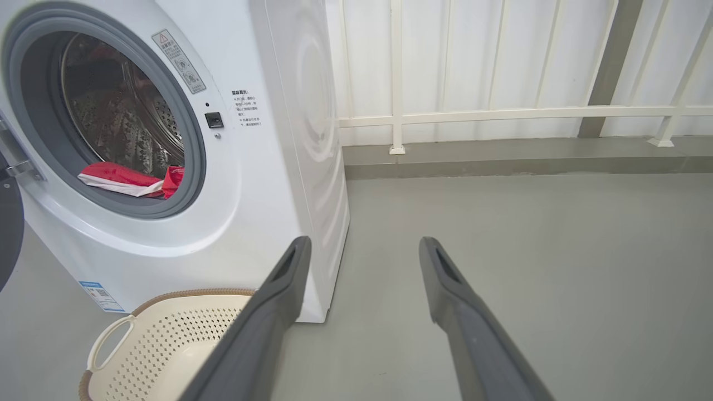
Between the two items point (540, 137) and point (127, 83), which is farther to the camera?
point (540, 137)

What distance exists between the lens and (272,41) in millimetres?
342

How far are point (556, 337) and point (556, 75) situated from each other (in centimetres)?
97.8

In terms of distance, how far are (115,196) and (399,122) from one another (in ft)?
3.07

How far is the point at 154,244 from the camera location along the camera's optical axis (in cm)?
52.8

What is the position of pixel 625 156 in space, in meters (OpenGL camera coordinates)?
(0.972, 0.157, -0.928)

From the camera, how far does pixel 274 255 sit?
47.7 centimetres

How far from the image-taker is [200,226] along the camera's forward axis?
0.49m

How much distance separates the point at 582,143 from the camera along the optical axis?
1.05 metres

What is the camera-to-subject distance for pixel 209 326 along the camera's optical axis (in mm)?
567

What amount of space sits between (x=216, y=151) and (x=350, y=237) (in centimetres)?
49.9

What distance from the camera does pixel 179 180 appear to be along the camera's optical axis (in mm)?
490

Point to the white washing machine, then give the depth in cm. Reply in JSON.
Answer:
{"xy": [262, 184], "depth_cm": 40.2}

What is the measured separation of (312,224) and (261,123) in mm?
204

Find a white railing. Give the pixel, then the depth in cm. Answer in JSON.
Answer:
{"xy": [501, 114], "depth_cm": 107.1}

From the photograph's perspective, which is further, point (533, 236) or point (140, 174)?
point (533, 236)

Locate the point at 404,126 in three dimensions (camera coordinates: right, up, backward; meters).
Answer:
(0.230, 0.334, -1.227)

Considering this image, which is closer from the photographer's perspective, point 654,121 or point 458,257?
point 458,257

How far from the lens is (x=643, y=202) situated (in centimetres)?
79.3

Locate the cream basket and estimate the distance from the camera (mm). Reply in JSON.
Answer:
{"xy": [167, 339], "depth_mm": 549}
